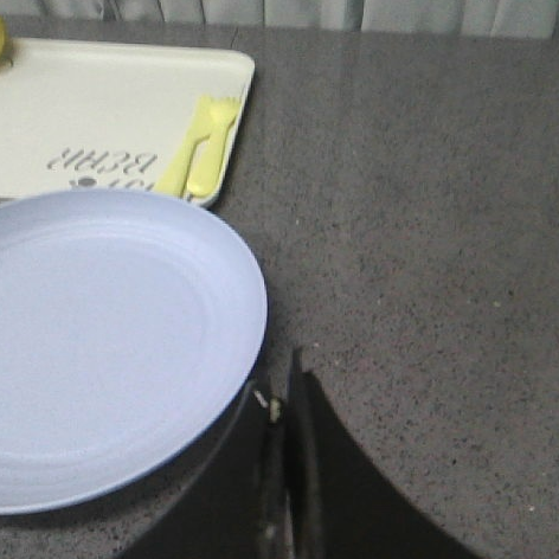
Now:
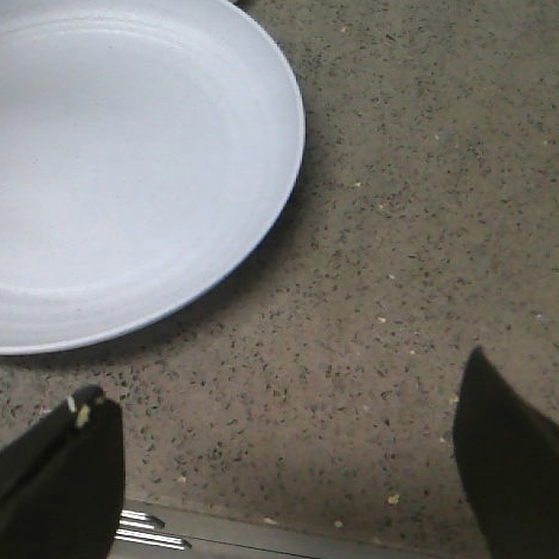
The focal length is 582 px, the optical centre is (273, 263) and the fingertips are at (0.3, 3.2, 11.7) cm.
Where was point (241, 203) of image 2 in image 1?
[217, 366]
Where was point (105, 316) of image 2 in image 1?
[101, 475]
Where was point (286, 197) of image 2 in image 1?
[254, 358]
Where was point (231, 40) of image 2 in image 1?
[205, 236]
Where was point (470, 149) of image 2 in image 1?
[407, 310]
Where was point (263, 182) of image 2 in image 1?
[235, 348]
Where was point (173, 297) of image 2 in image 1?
[159, 453]
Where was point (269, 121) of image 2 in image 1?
[238, 297]
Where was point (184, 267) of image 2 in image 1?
[169, 426]
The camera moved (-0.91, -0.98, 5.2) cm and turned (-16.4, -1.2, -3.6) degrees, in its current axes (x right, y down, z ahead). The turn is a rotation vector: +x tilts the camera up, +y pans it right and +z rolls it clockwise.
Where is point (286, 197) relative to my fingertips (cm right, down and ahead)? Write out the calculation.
Match in image 1: (254, 358)
Lens distortion: small
Corrected for the turn = (254, 358) rotated by (16.4, 1.2, 3.6) degrees = (266, 189)
Disparity in x = 266 - 286 = -20 px
Pixels from centre = 266 - 273 = -7 px
Depth = (focal length * move right - pixels from centre * move ahead) / disparity = (582 * (-0.91) - (-7) * 5.2) / (-20) = (-529.62 - (-36.4)) / (-20) = -493.22 / (-20) = 24.7 cm
Right of the camera = (x - centre x) * depth / focal length = (286 - 273) * 24.7 / 582 = 0.6 cm
Down from the camera = (y - centre y) * depth / focal length = (197 - 263) * 24.7 / 582 = -2.8 cm
From the fingertips = (right, down, depth) - fingertips = (0.6, -2.8, 24.7) - (0.3, 3.2, 11.7) = (0.3, -6.0, 13.0) cm
Between the fingers? no
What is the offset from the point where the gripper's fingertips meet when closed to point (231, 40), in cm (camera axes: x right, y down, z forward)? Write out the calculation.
Match in image 1: (205, 236)
Lens distortion: small, but the point shifts too little to triangulate reliably
Estimated depth ~ 30.7 cm
Right of the camera = (x - centre x) * depth / focal length = (231 - 273) * 30.7 / 582 = -2.2 cm
Down from the camera = (y - centre y) * depth / focal length = (40 - 263) * 30.7 / 582 = -11.8 cm
From the fingertips = (right, down, depth) - fingertips = (-2.2, -11.8, 30.7) - (0.3, 3.2, 11.7) = (-2.5, -15.0, 19.0) cm
Between the fingers? no
